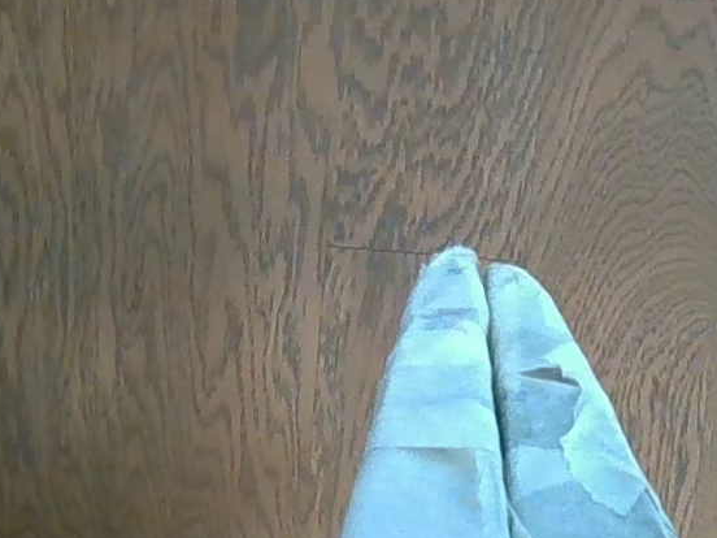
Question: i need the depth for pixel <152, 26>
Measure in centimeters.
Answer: approximately 54.7 centimeters

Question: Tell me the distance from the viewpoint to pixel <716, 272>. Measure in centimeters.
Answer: approximately 53.3 centimeters

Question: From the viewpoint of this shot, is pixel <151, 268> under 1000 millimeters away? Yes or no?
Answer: yes

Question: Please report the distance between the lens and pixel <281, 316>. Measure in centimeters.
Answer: approximately 54.5 centimeters

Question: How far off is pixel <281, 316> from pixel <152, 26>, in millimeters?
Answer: approximately 201 millimeters

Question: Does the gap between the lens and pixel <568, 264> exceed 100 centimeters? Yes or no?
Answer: no

